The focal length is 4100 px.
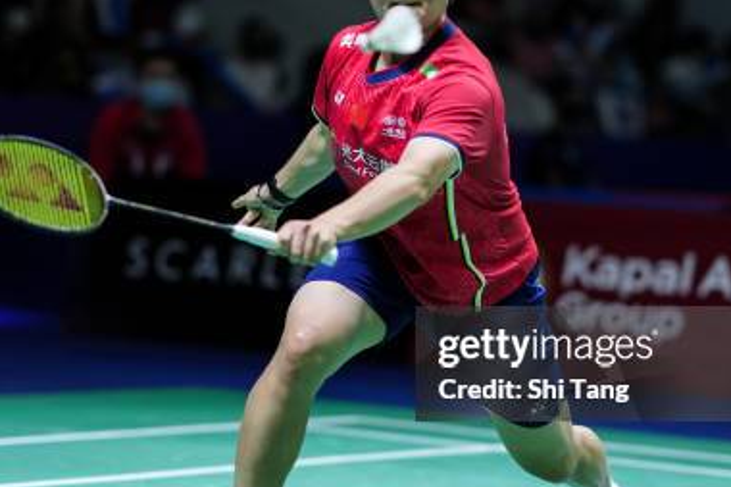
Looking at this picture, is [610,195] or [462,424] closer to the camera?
[462,424]

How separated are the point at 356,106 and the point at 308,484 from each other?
4.68 m

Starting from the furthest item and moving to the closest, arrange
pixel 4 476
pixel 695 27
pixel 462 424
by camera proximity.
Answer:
pixel 695 27, pixel 462 424, pixel 4 476

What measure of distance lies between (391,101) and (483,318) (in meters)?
0.83

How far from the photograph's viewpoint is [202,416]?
63.9ft

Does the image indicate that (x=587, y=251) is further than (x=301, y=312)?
Yes

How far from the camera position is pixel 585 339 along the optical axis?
868 inches

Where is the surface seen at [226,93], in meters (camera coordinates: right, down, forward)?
(-1.23, -1.33, 36.28)

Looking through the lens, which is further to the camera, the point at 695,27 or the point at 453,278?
the point at 695,27

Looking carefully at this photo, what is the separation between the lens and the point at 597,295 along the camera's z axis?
22.6m

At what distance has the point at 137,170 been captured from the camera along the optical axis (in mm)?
26068

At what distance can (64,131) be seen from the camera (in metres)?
29.0

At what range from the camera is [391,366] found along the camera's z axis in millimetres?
24263

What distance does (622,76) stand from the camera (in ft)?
140

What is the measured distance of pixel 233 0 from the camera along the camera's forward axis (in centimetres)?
4069

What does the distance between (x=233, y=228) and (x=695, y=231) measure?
1194 centimetres

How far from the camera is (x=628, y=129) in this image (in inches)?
1597

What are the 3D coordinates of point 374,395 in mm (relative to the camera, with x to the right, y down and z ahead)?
(46, 809, 21840)

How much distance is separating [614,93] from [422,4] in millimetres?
30383

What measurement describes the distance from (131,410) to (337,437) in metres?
1.71

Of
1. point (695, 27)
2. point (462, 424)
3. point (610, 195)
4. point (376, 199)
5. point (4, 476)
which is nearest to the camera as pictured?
point (376, 199)

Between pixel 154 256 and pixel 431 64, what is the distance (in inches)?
579

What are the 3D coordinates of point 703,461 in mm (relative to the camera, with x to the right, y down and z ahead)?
(1464, 942, 17804)
